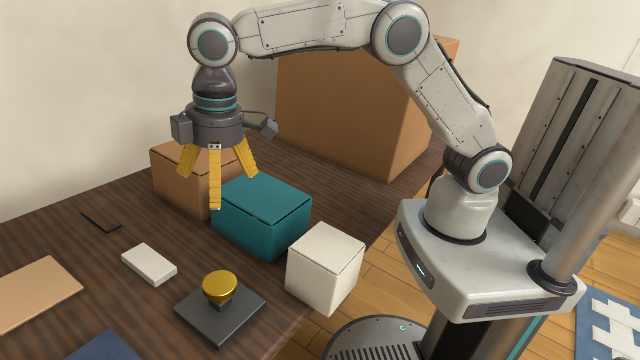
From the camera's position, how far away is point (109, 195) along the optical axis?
106.2 centimetres

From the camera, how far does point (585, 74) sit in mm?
684

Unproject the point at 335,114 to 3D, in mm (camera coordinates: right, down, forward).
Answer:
(58, -243, 1318)

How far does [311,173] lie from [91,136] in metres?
0.797

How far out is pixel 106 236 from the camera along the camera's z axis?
3.009 feet

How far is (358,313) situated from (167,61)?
4.584ft

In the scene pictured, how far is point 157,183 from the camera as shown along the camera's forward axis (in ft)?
3.494

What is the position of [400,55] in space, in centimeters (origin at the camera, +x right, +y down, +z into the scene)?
(11.8, -18.3, 52.1)

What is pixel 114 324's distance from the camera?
0.714 m

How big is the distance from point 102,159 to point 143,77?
0.345 m

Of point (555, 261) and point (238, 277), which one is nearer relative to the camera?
point (555, 261)

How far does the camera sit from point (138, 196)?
1075 millimetres

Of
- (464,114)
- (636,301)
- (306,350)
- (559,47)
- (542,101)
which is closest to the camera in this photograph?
(464,114)

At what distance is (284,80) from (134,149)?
0.665m

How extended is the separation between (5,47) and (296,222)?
937 millimetres

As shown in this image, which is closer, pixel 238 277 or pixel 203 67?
pixel 203 67

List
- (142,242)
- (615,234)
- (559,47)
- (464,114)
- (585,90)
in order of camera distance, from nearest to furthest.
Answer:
1. (464,114)
2. (585,90)
3. (142,242)
4. (559,47)
5. (615,234)

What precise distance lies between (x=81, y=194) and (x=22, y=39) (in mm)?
463

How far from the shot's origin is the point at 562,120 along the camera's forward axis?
732mm

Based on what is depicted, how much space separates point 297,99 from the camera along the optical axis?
139.0cm

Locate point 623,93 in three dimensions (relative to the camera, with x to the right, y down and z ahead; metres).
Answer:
(0.527, -0.150, 0.616)

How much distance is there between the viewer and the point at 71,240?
0.890 m

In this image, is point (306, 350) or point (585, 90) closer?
point (585, 90)
